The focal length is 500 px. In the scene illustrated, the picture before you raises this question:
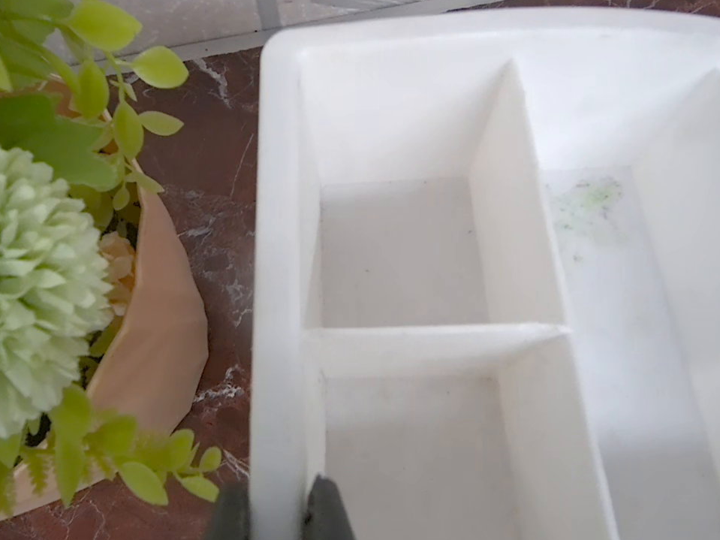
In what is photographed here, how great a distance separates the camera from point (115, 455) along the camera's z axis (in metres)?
0.142

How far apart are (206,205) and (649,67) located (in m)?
0.324

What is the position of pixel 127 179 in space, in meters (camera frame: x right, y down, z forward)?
(-0.091, -0.033, 0.183)

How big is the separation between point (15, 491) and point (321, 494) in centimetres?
11.7

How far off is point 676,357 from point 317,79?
0.125 m

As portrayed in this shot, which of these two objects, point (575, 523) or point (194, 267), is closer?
point (575, 523)

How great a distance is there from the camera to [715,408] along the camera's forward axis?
156 millimetres

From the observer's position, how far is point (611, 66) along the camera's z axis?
14.0 centimetres

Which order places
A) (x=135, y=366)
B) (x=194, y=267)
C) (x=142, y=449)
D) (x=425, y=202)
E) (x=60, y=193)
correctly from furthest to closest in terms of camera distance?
(x=194, y=267), (x=135, y=366), (x=425, y=202), (x=142, y=449), (x=60, y=193)

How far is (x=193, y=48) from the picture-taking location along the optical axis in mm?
447

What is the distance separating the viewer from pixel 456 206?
171mm

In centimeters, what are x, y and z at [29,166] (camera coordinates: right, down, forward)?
(-7.4, -2.2, 10.2)

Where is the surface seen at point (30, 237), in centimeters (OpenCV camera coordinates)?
(-6.8, -0.6, 9.4)

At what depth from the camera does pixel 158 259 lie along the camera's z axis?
21.2 centimetres

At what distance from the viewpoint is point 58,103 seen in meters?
0.149

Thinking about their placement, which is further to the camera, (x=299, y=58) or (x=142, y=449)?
(x=142, y=449)

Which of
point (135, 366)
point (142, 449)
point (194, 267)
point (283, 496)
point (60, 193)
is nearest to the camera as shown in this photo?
point (283, 496)

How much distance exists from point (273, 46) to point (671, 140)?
12.1 cm

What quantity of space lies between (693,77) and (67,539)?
0.395m

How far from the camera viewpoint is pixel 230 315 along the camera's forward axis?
37.0 centimetres

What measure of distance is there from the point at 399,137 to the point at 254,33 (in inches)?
14.53

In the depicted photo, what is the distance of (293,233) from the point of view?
10.5 centimetres

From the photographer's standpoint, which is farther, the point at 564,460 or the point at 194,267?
the point at 194,267
